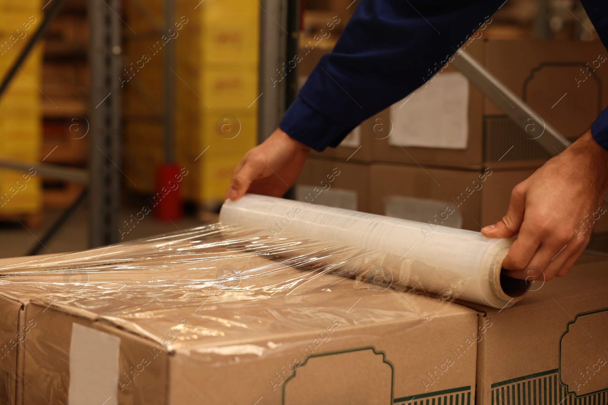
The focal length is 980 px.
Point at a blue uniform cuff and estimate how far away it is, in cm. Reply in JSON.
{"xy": [311, 126], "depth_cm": 170.5}
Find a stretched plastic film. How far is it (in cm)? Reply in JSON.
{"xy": [392, 248], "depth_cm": 138.7}
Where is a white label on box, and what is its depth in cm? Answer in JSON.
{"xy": [433, 115], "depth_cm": 198.5}
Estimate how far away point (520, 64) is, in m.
1.926
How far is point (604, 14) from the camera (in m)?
1.386
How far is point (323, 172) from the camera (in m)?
2.252
